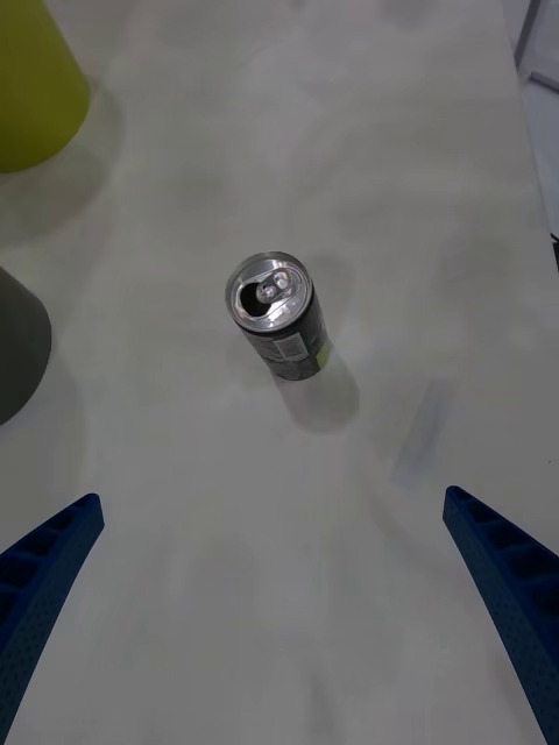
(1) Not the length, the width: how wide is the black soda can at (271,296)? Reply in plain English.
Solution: I'd estimate 4.7 cm.
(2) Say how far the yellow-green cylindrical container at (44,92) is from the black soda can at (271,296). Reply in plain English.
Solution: Around 36.6 cm, point to point.
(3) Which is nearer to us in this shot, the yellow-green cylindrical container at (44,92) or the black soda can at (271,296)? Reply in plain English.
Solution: The black soda can, I think.
